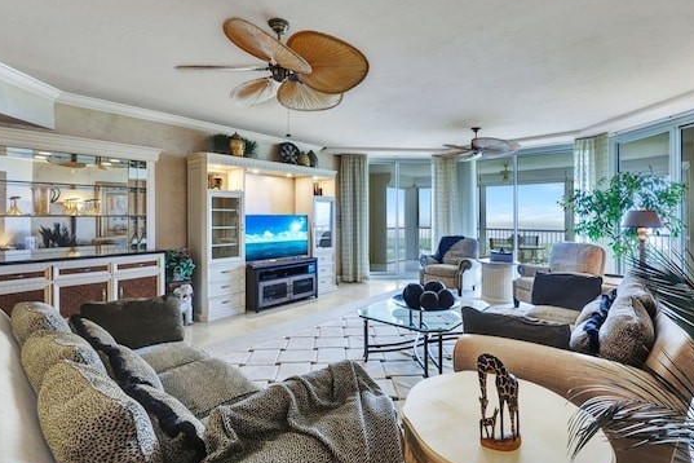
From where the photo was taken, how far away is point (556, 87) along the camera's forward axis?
11.1 feet

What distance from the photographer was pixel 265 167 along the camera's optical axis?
5093 millimetres

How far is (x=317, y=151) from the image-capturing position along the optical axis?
642cm

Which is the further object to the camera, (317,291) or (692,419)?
(317,291)

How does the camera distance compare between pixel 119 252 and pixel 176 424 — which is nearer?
pixel 176 424

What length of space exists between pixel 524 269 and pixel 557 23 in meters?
3.52

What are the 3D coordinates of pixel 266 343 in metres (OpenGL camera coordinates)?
(-0.80, -1.12, -3.67)

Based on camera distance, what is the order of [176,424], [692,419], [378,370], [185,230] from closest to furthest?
[692,419] → [176,424] → [378,370] → [185,230]

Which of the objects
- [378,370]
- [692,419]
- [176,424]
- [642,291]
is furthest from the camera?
[378,370]

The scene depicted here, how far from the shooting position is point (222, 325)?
173 inches

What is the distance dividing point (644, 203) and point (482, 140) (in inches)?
80.6

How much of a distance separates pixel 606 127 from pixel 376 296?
13.4 ft

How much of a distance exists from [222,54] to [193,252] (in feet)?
9.02

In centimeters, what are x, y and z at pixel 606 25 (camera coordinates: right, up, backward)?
(169, 134, -222)

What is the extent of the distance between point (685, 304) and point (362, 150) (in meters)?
6.00

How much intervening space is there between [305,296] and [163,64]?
363 cm

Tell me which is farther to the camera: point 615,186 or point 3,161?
point 615,186

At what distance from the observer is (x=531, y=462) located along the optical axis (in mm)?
1140

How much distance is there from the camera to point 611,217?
445 cm

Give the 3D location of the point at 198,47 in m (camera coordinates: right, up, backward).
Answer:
(-1.06, 1.32, -2.56)

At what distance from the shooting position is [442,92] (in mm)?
3508

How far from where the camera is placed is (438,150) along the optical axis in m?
6.56

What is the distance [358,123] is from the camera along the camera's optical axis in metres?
4.74
